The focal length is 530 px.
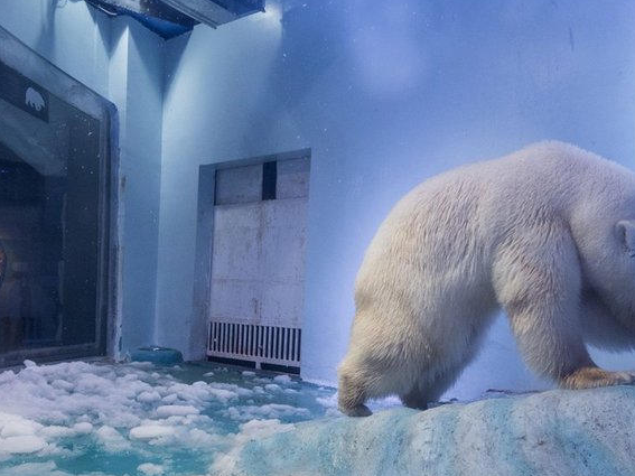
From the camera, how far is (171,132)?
18.6ft

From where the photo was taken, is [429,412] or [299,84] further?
[299,84]

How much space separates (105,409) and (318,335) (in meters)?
1.74

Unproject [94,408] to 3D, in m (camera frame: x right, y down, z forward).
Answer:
(-1.34, 1.03, 3.13)

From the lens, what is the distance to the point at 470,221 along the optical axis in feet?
6.53

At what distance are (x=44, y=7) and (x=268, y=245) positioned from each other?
2.76 meters

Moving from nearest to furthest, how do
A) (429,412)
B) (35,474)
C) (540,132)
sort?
(429,412), (35,474), (540,132)

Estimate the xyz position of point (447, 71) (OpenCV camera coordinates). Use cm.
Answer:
(92, -116, 379)

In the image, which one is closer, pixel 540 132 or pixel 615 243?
pixel 615 243

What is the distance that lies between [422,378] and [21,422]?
2.00 m

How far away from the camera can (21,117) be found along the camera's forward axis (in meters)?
4.75

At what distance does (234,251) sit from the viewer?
5.28 metres

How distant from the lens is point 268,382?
4224 millimetres

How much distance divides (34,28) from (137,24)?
120cm

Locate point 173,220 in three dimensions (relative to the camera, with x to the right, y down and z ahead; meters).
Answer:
(-1.51, -0.16, 5.56)

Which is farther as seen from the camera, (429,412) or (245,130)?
(245,130)

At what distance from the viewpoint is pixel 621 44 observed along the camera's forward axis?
3050mm

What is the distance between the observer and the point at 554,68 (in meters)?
3.29

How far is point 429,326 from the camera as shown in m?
2.03

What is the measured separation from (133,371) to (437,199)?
3388 mm

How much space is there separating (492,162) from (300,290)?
2.81 m

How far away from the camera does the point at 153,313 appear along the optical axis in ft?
18.3

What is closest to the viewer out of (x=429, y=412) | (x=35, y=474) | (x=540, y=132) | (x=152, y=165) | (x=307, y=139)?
(x=429, y=412)
